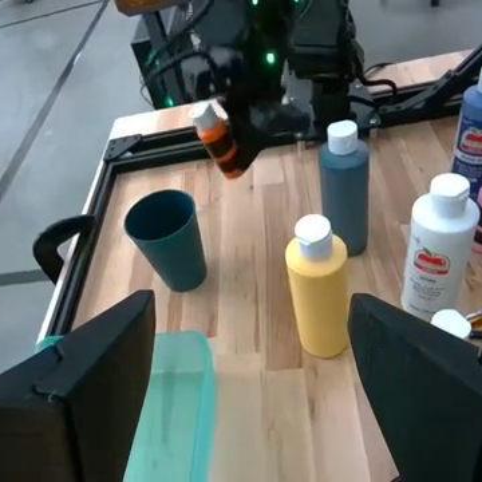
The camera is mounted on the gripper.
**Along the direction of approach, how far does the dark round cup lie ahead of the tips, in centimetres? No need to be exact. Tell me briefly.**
The axial distance from the jaws to the dark round cup is 33 centimetres.

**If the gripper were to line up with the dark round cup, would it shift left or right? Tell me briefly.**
In this image, the dark round cup sits on the gripper's left.

